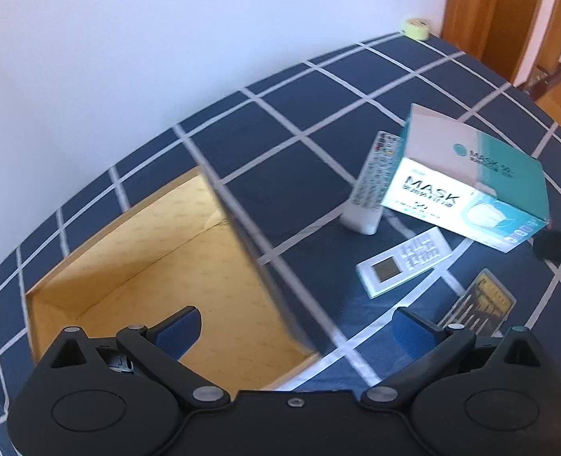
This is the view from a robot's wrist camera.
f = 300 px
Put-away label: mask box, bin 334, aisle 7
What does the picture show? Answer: A robot gripper is over a dark blue table surface with white grid lines, holding an open tan box, a mask box, some remote-like devices and a small roll.
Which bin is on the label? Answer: Bin 334
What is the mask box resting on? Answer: The mask box is on the dark blue surface with white lines.
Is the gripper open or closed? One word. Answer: Open
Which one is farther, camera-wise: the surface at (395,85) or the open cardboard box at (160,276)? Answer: It would be the surface at (395,85).
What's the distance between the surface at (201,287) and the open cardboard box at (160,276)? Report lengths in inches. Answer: roughly 2.7 in
